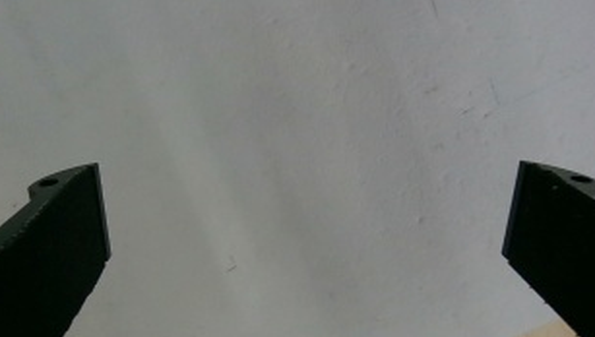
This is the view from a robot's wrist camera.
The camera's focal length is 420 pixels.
The picture puts the spot at (582, 130) at a depth of 216 millimetres.
The distance from the camera to the spot at (31, 283) comes out to 68 millimetres.
Comparing the spot at (578, 233) with the spot at (278, 231), the object at greater depth is the spot at (278, 231).
Straight-line distance, the spot at (563, 45) to the spot at (278, 231): 160 millimetres.
The Euclidean distance from the spot at (578, 233) to the spot at (582, 130) measures 161 millimetres.
